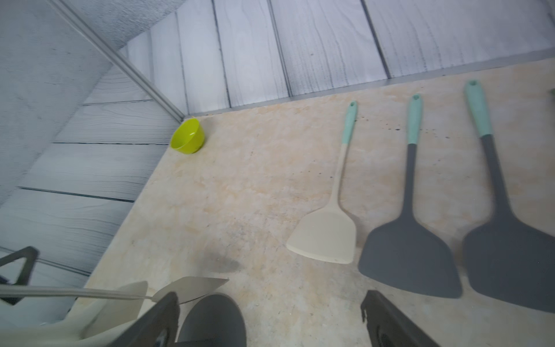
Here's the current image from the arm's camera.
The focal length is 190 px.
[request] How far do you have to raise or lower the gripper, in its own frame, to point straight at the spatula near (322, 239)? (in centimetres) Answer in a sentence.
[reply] The up/down offset of the spatula near (322, 239) from the tool axis, in the end effector's frame, is 9.9 cm down.
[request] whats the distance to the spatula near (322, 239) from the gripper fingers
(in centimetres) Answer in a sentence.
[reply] The gap between the jaw tips and the spatula near (322, 239) is about 19.3 cm.
